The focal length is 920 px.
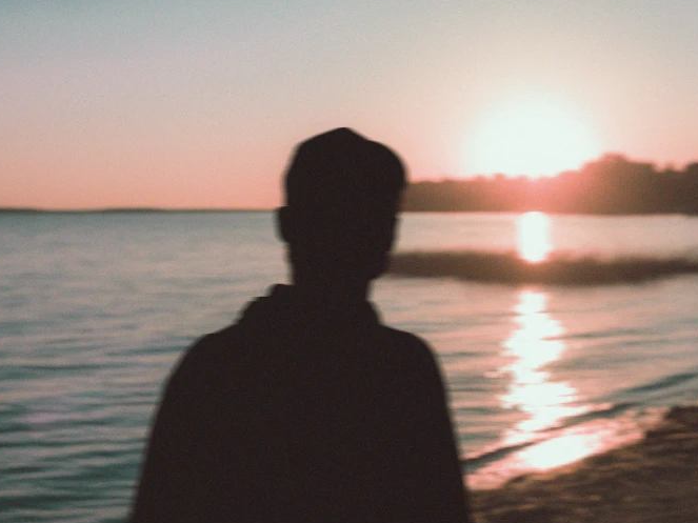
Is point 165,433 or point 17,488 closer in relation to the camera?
point 165,433

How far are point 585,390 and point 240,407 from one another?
1794 cm

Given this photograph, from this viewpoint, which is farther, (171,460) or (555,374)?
(555,374)

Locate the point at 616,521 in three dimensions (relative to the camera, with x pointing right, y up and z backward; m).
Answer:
(2.36, -2.29, -8.11)

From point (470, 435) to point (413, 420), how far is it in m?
13.6

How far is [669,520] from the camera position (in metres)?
7.91

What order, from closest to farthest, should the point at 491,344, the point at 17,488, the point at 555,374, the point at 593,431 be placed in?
the point at 17,488, the point at 593,431, the point at 555,374, the point at 491,344

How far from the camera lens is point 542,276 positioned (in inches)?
2119

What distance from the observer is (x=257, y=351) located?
6.31 ft

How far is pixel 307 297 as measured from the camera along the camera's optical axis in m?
1.93

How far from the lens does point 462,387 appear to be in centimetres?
1964

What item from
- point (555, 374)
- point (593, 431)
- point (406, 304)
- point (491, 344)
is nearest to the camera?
point (593, 431)

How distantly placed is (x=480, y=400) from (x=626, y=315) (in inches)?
730

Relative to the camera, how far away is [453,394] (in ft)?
62.3

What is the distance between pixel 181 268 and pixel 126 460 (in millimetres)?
60951

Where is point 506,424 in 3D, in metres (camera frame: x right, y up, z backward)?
(2.72, -2.81, -15.83)

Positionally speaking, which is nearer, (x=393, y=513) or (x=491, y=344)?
(x=393, y=513)

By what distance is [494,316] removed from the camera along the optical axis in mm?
36109

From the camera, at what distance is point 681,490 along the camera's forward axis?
8927mm

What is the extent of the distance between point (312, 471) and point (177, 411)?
315mm

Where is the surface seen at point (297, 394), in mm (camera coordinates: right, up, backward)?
(-108, -277, -1917)

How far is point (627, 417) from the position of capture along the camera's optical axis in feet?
51.8

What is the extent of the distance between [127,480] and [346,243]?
38.6ft
